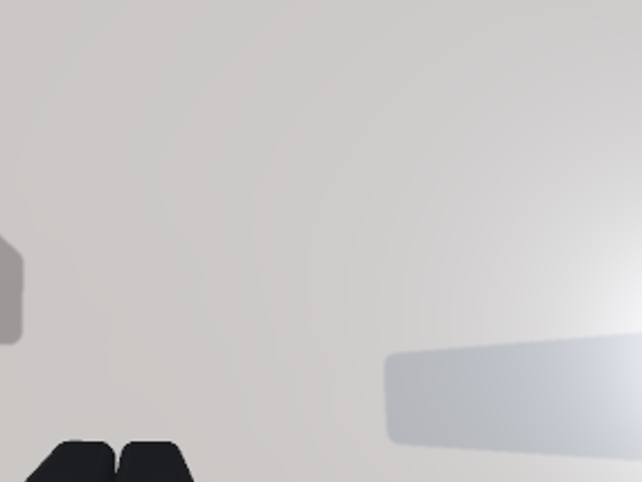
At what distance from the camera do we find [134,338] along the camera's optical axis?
157 millimetres

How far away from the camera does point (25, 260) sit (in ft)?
0.499

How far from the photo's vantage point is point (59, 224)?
15.1cm

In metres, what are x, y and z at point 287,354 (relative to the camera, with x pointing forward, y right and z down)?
(0.161, -0.005, 0.016)

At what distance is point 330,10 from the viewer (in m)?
0.148

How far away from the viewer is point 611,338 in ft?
0.546

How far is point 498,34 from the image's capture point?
0.152 metres

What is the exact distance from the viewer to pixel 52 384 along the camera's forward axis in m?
0.158

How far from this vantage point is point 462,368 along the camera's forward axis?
0.541ft

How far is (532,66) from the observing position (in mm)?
153
